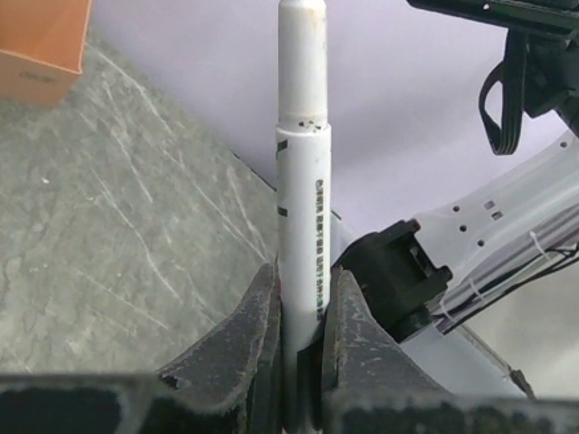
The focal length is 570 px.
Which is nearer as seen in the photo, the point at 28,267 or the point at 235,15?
the point at 28,267

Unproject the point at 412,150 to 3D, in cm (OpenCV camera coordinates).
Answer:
(16.1, -8.7, 73.5)

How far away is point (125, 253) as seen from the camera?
0.446 m

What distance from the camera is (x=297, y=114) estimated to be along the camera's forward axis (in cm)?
9.5

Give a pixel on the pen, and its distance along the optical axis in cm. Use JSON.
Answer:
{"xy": [301, 131], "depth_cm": 9.7}

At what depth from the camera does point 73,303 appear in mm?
381

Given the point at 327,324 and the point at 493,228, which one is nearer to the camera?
the point at 327,324

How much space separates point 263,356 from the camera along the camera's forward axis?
0.288 feet

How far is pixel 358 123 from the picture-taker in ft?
2.373

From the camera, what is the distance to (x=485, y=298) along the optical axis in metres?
0.787

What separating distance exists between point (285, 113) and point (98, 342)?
0.318 meters

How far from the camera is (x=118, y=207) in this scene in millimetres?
474

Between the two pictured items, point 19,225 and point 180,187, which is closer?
point 19,225

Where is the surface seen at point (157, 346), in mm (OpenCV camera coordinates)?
(-91, 90, 407)

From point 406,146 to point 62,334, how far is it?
19.64 inches

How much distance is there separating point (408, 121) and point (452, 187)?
0.114 meters

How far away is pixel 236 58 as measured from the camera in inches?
27.32

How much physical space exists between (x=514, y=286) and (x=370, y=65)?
0.365m
